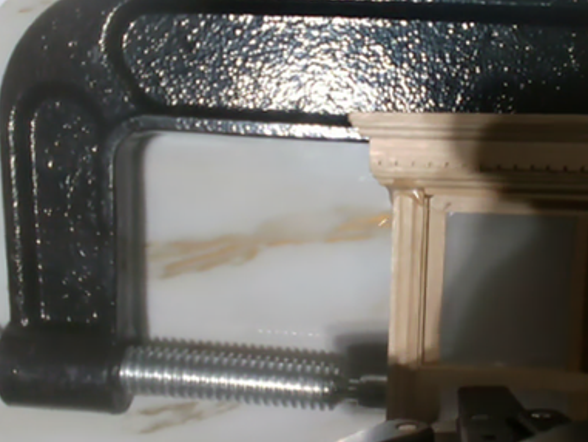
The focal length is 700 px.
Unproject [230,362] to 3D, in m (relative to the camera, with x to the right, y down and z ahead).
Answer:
(-0.021, 0.046, 0.231)

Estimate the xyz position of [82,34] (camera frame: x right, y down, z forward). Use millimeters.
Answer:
(-63, -55, 219)

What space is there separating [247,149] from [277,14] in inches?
1.75

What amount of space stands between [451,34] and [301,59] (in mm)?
45

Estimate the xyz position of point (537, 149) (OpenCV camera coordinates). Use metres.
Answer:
(0.067, -0.020, 0.187)

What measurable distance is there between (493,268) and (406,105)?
0.057m

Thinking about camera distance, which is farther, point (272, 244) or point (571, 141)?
point (272, 244)

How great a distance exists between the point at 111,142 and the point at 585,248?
149mm

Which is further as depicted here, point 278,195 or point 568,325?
point 278,195

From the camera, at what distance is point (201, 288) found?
243 millimetres

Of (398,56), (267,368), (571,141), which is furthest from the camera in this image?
(267,368)

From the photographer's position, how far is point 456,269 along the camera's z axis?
0.212m

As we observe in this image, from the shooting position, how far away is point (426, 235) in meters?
0.206

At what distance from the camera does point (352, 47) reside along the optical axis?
0.209 metres

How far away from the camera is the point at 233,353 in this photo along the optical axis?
0.774 feet

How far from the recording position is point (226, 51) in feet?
0.703

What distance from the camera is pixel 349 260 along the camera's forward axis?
0.234m

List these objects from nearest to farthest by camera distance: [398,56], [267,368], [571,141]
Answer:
1. [571,141]
2. [398,56]
3. [267,368]

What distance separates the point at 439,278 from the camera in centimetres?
20.9

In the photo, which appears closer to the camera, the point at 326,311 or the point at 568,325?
the point at 568,325

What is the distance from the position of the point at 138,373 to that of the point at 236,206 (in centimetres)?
6.3

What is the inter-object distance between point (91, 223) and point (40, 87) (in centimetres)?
4.4

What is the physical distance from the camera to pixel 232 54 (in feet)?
0.703
